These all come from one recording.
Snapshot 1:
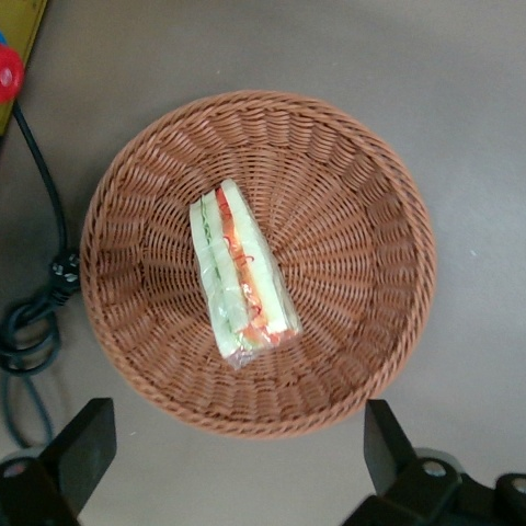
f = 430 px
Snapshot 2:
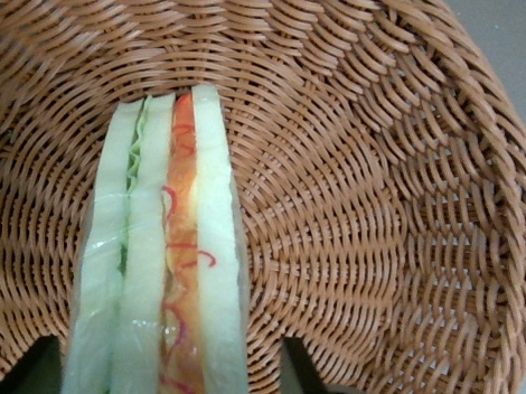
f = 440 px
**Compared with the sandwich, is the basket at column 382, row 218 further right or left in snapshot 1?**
Right

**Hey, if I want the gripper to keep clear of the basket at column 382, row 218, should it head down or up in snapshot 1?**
Down

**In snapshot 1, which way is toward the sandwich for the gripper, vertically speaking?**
Up

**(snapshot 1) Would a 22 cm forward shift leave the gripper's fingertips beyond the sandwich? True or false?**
True

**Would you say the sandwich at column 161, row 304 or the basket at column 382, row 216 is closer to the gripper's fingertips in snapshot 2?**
The sandwich

